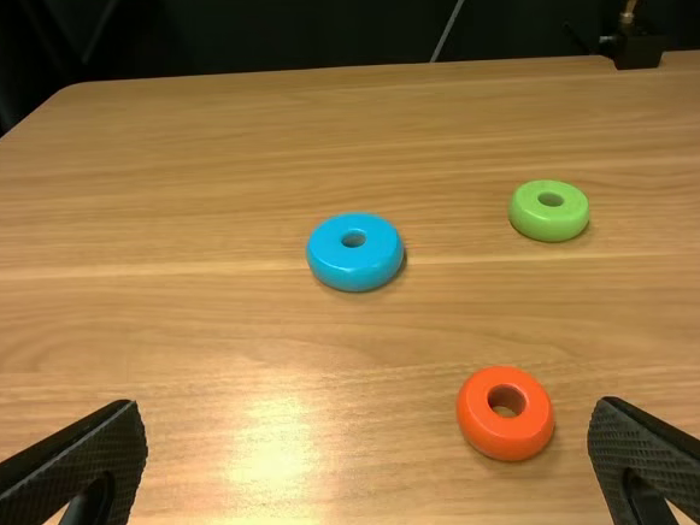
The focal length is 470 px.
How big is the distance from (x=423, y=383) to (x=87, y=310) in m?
0.215

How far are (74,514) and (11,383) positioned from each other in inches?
9.74

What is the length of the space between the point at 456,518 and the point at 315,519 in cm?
5.9

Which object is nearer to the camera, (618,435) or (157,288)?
(618,435)

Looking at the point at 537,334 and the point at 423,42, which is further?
the point at 423,42

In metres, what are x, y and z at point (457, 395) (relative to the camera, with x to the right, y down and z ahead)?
(0.054, 0.067, 0.234)

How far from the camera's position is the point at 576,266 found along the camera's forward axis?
29.4cm

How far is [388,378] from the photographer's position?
245 millimetres

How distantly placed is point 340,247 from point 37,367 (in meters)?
0.186

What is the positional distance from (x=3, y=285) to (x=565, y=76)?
0.555 m

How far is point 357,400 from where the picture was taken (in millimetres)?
237

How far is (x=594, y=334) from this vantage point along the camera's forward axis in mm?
255

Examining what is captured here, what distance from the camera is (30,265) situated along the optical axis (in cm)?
33.8

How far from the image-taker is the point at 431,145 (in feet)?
1.379

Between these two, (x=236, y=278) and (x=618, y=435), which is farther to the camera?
(x=236, y=278)

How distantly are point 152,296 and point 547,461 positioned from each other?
24.6 cm

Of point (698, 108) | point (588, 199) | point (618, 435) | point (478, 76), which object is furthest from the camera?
point (478, 76)

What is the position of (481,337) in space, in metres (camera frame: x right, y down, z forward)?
(0.073, 0.042, 0.260)

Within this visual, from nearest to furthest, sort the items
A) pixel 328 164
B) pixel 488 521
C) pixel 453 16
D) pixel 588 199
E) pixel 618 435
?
pixel 618 435 → pixel 488 521 → pixel 588 199 → pixel 328 164 → pixel 453 16

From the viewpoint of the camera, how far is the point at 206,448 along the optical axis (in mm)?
224

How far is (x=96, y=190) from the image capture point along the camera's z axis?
0.406 m

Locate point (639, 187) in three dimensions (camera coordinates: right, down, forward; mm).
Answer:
(220, -57, 351)

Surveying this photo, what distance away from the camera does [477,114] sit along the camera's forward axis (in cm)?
45.7
